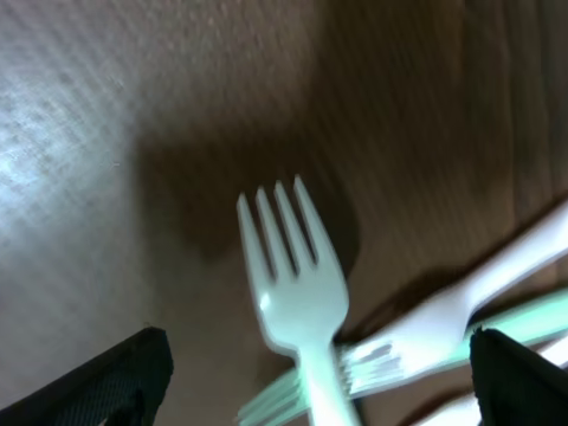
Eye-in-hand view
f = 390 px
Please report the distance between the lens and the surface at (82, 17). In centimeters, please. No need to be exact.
9 cm
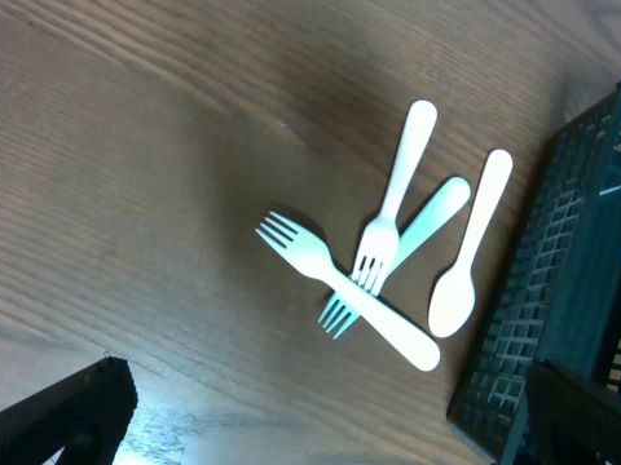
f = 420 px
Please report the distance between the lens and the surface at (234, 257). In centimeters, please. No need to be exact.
29 cm
